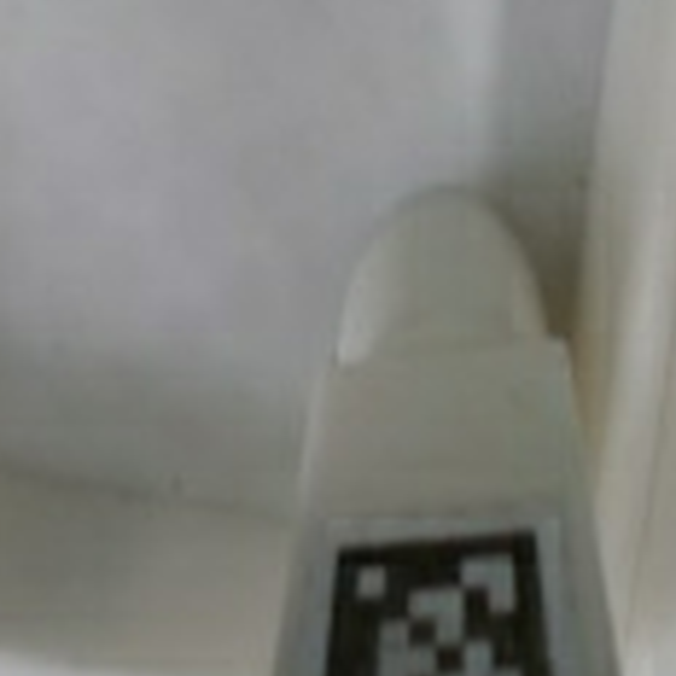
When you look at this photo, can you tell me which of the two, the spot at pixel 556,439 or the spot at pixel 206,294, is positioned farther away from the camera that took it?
spot at pixel 206,294

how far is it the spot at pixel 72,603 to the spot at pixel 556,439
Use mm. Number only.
74

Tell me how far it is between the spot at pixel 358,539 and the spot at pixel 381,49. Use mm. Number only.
52

